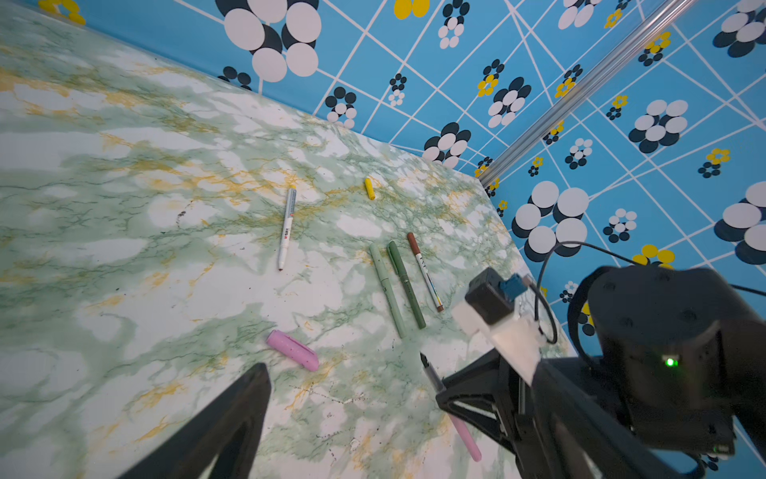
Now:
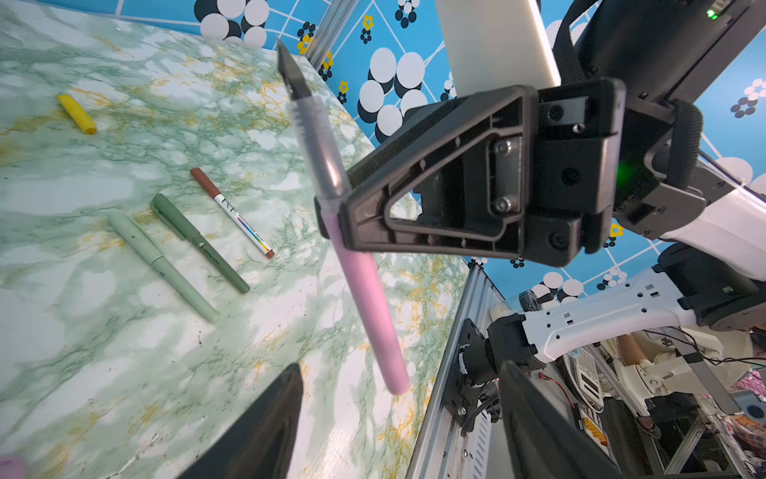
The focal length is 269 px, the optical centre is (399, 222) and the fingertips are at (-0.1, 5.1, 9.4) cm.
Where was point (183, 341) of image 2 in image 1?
[385, 339]
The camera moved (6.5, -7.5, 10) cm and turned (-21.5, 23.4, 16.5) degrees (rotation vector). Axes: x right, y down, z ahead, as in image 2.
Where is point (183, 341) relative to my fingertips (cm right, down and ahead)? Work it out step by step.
Match in image 1: (385, 339)
Lens distortion: small
Corrected for the turn = (385, 339) rotated by (21.5, -23.4, -16.5) degrees = (294, 252)
Shift in x = 294 - 183 = 111 px
Pixels from centre = 294 - 399 = -105 px
Depth = (focal length * move right - pixels from centre * move ahead) / shift = (269 * 6.5 - (-105) * 10) / 111 = (1748.5 - (-1050)) / 111 = 2798.5 / 111 = 25.2 cm
Right of the camera ~ -20.4 cm
Down from the camera ~ 10.5 cm
Offset = (right, down, depth) - fingertips = (-20.4, 10.5, 25.2) - (-0.1, 5.1, 9.4) = (-20.3, 5.4, 15.8) cm
Would closing now pinch that exact spot? no
